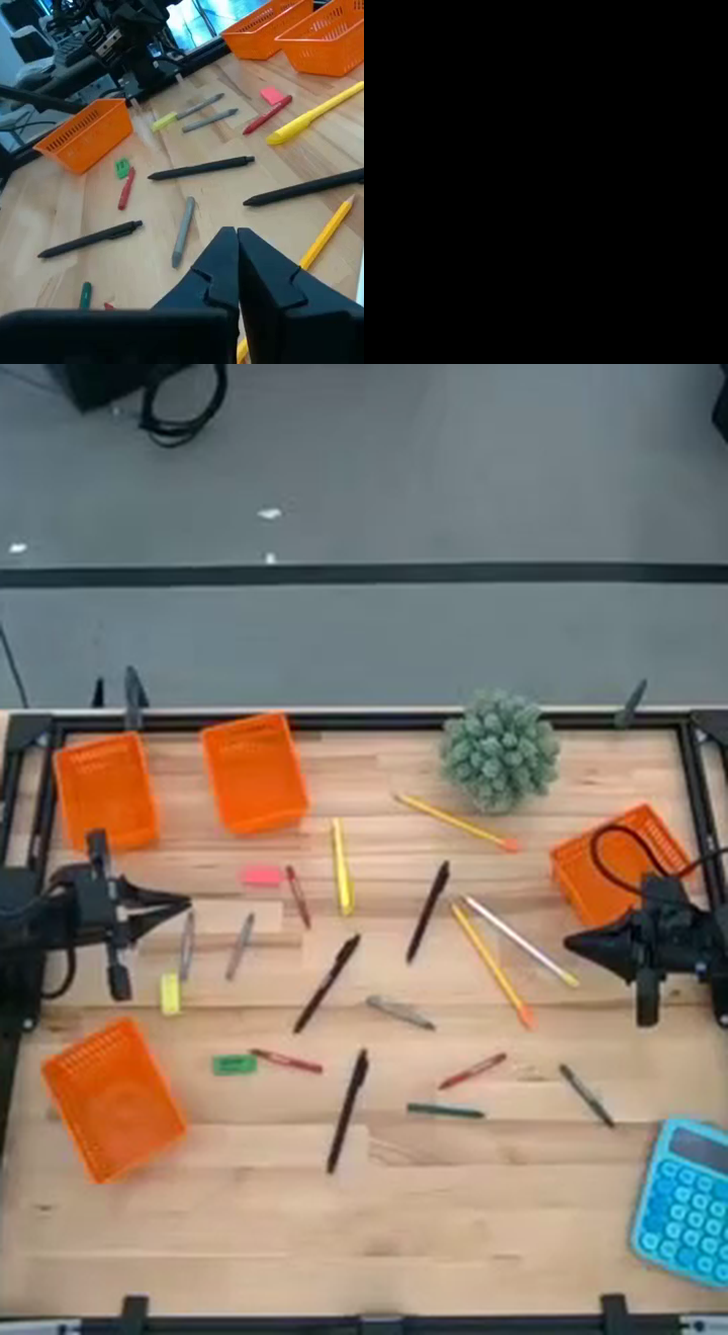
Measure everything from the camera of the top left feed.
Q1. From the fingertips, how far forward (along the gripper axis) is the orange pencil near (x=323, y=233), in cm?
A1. around 12.6 centimetres

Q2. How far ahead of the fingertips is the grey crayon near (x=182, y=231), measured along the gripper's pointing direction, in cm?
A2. around 18.7 centimetres

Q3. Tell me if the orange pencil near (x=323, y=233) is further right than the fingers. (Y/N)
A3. Y

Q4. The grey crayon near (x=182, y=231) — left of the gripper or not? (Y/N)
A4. Y

